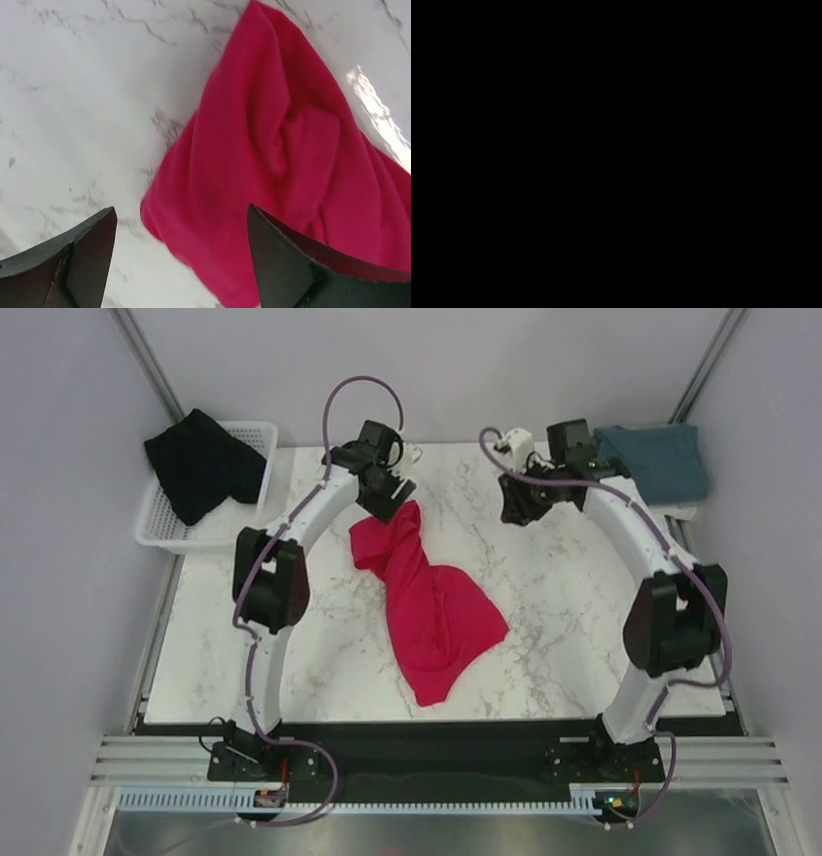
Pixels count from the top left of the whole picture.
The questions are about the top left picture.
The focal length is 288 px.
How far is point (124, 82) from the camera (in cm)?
21.4
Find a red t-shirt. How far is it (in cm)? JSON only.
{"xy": [289, 168], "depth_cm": 16.3}
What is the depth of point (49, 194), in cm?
26.7
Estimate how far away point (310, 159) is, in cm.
15.9
